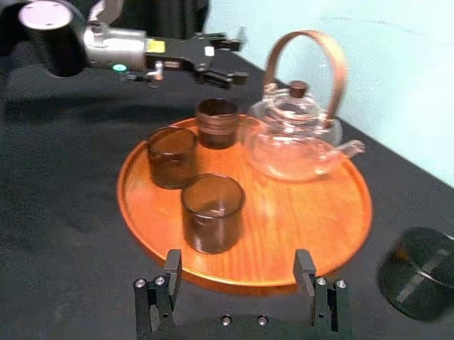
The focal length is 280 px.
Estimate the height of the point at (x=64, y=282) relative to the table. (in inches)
0.0 inches.
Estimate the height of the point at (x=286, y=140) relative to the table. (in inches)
2.6 inches.
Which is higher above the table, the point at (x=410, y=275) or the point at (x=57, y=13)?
The point at (x=57, y=13).
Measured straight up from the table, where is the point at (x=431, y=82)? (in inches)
4.8 inches.
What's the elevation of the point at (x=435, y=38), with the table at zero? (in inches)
6.9 inches.
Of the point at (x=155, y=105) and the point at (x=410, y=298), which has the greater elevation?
The point at (x=410, y=298).
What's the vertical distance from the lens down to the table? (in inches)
10.1 inches.
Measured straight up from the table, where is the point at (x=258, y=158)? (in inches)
1.3 inches.
